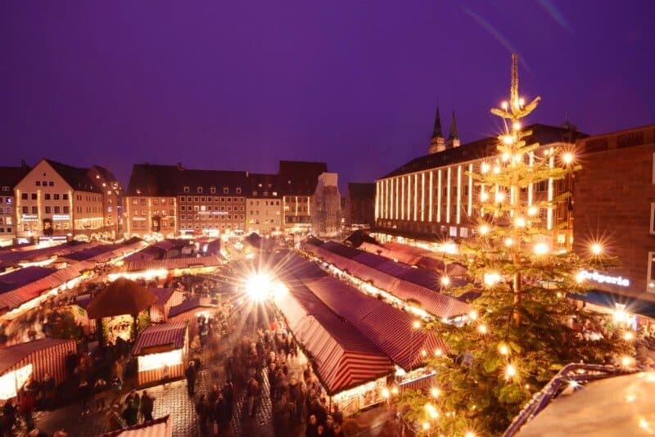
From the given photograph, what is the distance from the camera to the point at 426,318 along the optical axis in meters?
13.2

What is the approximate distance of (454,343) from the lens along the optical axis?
5.14 meters

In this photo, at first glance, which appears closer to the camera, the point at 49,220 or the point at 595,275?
the point at 595,275

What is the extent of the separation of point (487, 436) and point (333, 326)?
22.8ft

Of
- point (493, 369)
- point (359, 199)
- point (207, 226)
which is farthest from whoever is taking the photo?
point (359, 199)

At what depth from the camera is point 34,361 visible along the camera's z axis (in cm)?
1033

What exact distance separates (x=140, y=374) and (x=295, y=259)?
14.4 metres

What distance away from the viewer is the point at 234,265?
1205 inches

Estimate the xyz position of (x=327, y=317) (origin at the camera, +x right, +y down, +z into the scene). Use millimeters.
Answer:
(16, 3931, 12219)

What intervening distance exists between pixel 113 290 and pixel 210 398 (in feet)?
24.7

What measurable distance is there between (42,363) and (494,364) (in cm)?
1402

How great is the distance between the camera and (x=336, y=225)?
198ft

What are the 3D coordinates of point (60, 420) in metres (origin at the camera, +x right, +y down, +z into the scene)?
(-8.31, 6.29, 9.56)

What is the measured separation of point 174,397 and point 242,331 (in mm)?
5646

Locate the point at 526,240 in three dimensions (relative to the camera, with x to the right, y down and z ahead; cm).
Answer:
(327, 36, 502)

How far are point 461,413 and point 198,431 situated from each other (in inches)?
314

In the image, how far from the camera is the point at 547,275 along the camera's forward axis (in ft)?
15.8

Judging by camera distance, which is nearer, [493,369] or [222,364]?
[493,369]

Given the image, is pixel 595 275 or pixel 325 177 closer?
pixel 595 275

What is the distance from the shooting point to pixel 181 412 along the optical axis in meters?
10.0

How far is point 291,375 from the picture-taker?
39.9ft

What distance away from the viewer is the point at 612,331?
13609 mm

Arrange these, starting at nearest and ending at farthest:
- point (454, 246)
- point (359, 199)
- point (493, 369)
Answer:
1. point (493, 369)
2. point (454, 246)
3. point (359, 199)
